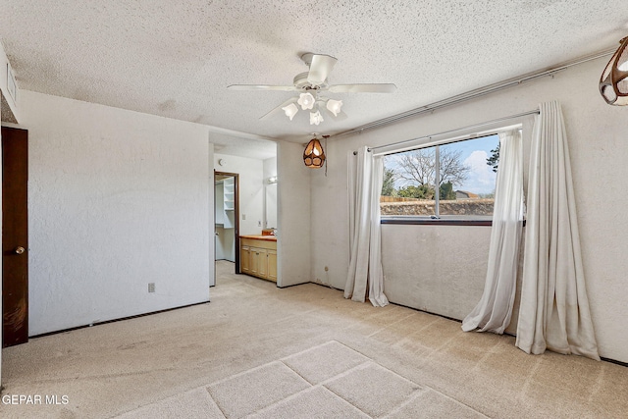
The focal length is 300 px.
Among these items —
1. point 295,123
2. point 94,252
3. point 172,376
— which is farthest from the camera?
point 295,123

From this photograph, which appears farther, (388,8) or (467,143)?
(467,143)

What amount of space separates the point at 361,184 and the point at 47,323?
13.0ft

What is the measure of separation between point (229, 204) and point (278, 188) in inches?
115

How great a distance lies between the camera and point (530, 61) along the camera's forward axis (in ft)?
8.29

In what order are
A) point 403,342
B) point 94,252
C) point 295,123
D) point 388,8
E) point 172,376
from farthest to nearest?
point 295,123
point 94,252
point 403,342
point 172,376
point 388,8

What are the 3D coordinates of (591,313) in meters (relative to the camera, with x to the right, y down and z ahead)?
(2.32, 0.87, 2.50)

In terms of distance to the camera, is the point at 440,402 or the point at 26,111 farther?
the point at 26,111

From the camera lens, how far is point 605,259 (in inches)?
96.0

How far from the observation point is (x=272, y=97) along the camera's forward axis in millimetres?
3236

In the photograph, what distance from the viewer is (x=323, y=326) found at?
3289 mm

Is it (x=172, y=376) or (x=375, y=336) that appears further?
(x=375, y=336)

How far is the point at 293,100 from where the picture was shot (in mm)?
2561

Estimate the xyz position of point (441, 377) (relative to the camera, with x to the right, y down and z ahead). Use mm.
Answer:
(956, 1263, 2248)

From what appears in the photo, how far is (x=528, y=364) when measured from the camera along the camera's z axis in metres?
2.42

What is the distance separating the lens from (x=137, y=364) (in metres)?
2.47

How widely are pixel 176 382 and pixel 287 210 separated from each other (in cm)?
329

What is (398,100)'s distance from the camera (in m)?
3.37

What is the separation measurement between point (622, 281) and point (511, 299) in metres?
0.81

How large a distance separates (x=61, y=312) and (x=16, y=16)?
2768 millimetres

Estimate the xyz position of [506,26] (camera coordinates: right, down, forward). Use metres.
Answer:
(1.32, -1.26, 2.04)

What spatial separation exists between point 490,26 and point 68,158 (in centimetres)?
412

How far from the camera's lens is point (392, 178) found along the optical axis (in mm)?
4367
